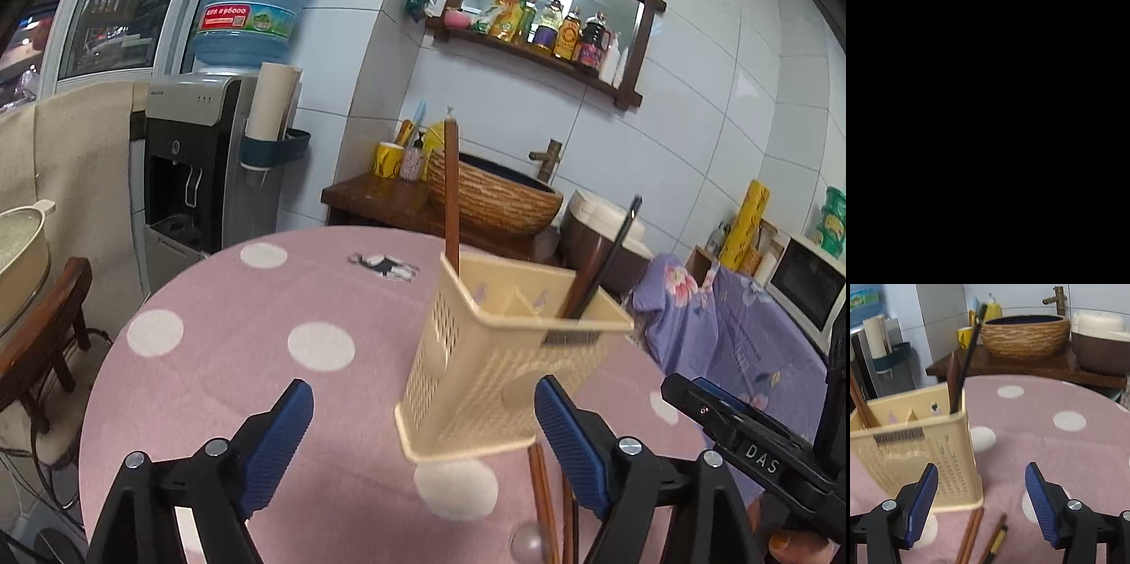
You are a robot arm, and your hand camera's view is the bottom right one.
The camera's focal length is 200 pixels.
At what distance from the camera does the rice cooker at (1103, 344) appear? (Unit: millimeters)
Somewhere near 468 millimeters.

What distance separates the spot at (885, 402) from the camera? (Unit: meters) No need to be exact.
Estimated at 0.22 meters.

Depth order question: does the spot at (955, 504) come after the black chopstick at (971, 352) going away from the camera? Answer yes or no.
Yes.

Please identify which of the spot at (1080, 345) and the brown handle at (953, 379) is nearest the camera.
The brown handle at (953, 379) sits closer.

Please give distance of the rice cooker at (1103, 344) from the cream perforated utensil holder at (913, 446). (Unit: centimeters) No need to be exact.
I'd say 55 centimeters.

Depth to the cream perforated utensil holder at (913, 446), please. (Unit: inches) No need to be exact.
About 7 inches from the camera.

